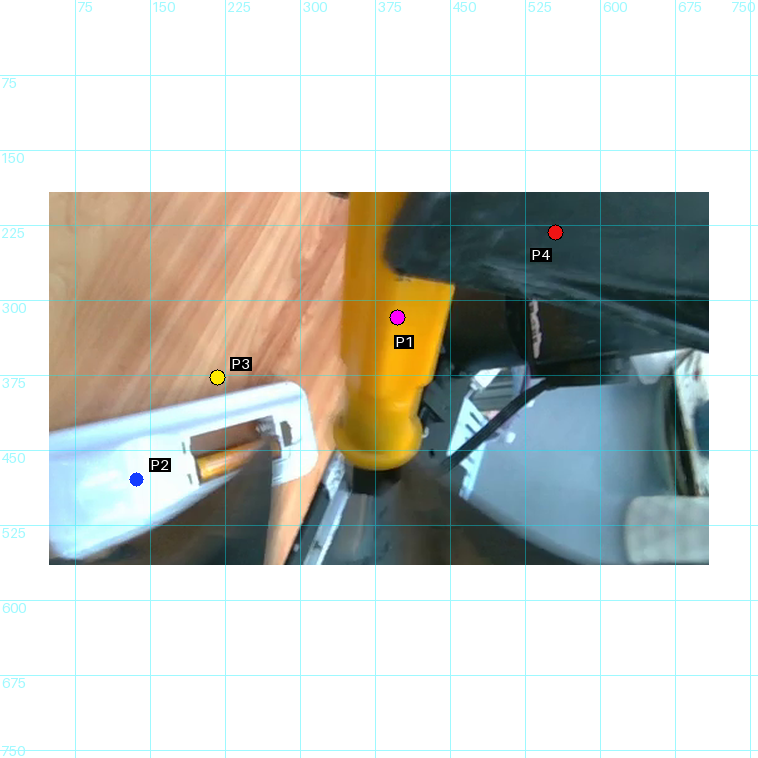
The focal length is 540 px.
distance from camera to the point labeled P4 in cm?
Approximately 7.5 cm.
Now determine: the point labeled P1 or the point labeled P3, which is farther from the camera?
The point labeled P3.
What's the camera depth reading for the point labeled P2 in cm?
Approximately 20.8 cm.
